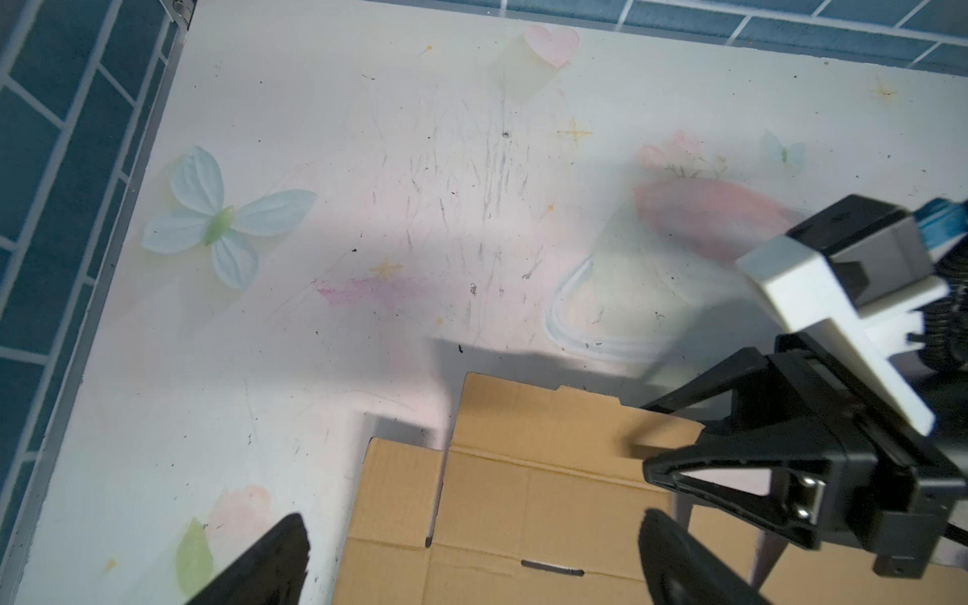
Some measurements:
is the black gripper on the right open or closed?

open

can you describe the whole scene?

a pale, scuffed surface with faded butterfly, heart and flower designs fills most of the view, with blue tile-patterned areas along the top and left. some brown cardboard with creases and slots lies at the bottom, and a black and white robotic gripper comes in from the right. two dark, blurry tips also poke in at the bottom edge.

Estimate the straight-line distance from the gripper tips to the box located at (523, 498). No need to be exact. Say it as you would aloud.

thirteen centimetres

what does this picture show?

a black robotic gripper reaching in from the right over a piece of brown cardboard on a scuffed white surface with faded pastel decorations.

